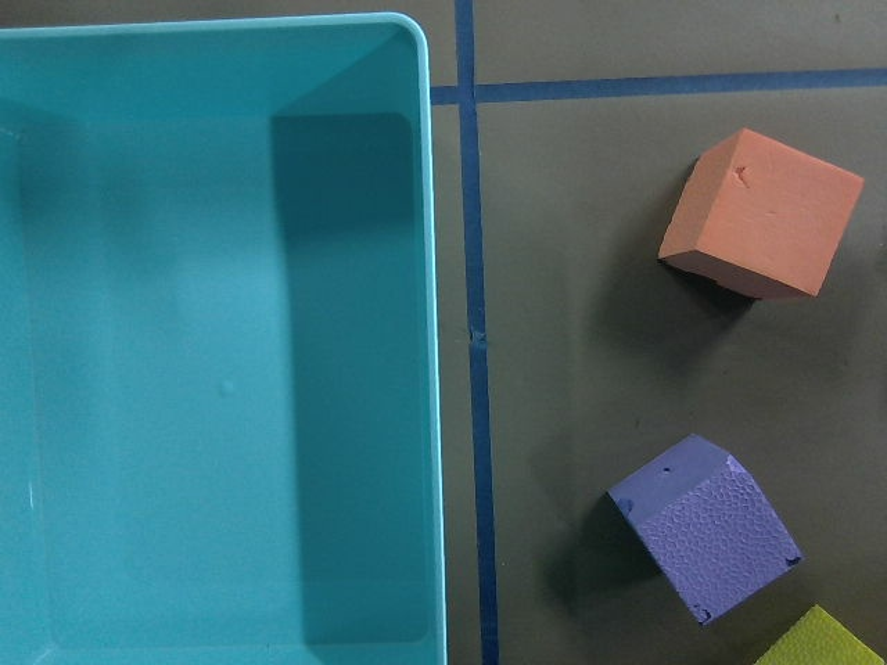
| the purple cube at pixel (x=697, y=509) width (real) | 59 millimeters |
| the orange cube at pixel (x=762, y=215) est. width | 80 millimeters |
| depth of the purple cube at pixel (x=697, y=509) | 308 millimeters |
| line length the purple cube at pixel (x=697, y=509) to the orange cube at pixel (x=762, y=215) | 142 millimeters |
